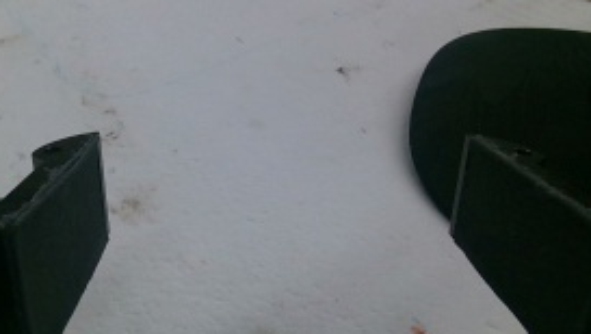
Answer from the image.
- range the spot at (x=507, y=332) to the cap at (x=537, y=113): 0.104 m.
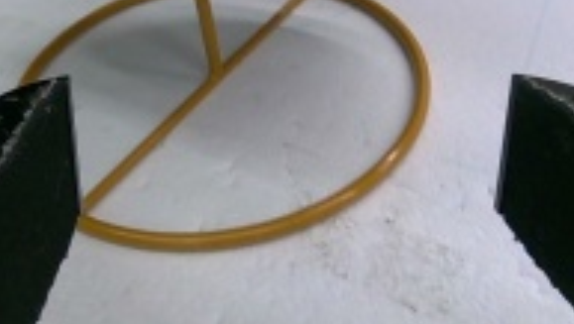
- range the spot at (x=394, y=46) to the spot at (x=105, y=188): 0.122 m.
